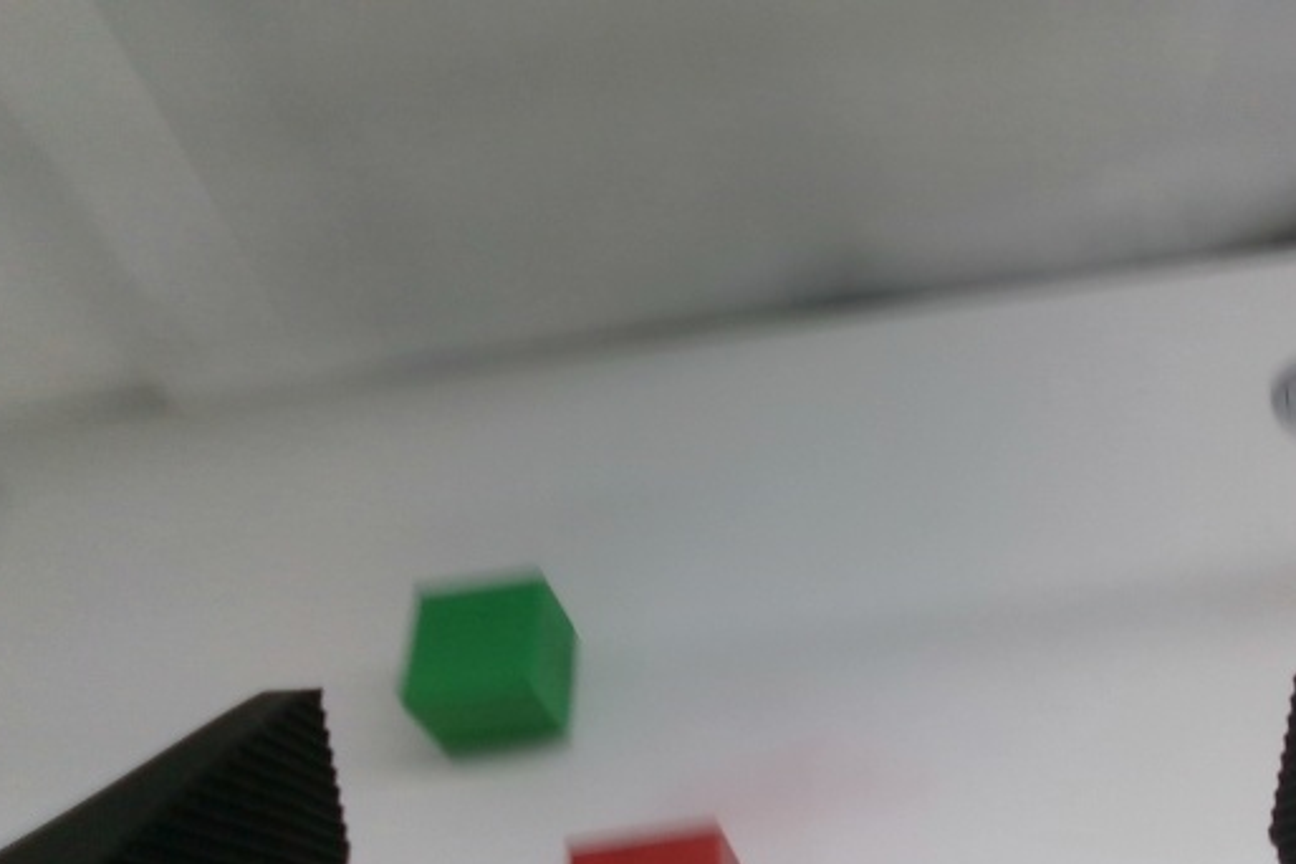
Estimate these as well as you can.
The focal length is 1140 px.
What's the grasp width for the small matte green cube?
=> about 7.0cm
